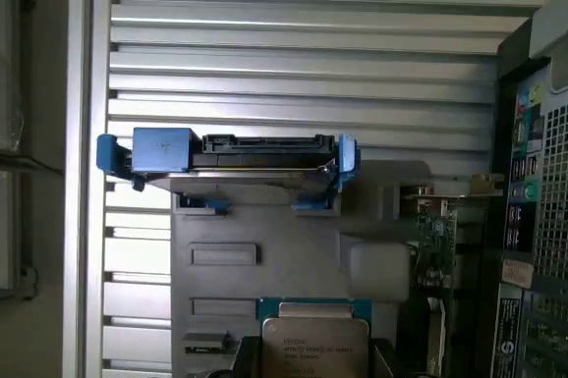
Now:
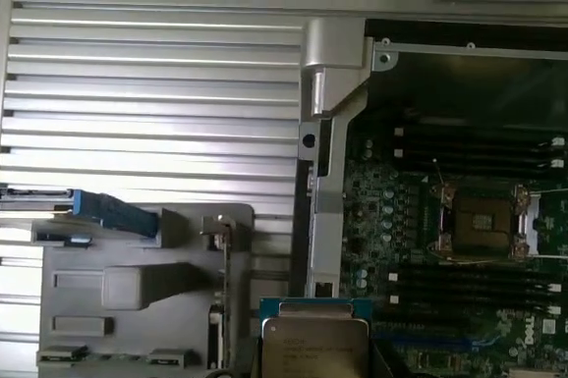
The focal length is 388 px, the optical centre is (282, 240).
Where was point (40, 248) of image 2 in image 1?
[167, 217]
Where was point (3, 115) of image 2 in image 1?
[110, 49]
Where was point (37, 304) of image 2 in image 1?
[166, 284]
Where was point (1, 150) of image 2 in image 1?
[109, 95]
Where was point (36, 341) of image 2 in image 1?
[167, 327]
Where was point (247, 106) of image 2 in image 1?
[422, 38]
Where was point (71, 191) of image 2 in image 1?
[323, 140]
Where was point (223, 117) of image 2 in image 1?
[392, 51]
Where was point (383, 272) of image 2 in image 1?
out of view
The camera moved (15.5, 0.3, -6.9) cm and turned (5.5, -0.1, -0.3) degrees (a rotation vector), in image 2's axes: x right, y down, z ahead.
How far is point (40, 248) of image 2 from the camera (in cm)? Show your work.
Same point in image 1: (167, 217)
Lens distortion: small
With the camera's turn undone = (167, 217) rotated by (-5.5, 0.1, 0.3) degrees = (168, 254)
Shift in x = 168 − 40 = 128 px
Pixels from centre = 168 − 282 = -114 px
Depth = (focal length × move right − pixels from centre × move ahead) ÷ shift = (388 × 15.5 − (-114) × (-6.9)) ÷ 128 = (6014 − 786.6) ÷ 128 = 5227.4 ÷ 128 = 40.8 cm
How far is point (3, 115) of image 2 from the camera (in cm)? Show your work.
Same point in image 1: (110, 49)
Lens distortion: small
With the camera's turn undone = (110, 49) rotated by (-5.5, 0.1, 0.3) degrees = (119, 93)
Shift in x = 119 − 3 = 116 px
Pixels from centre = 119 − 282 = -163 px
Depth = (focal length × move right − pixels from centre × move ahead) ÷ shift = (388 × 15.5 − (-163) × (-6.9)) ÷ 116 = (6014 − 1124.7) ÷ 116 = 4889.3 ÷ 116 = 42.1 cm
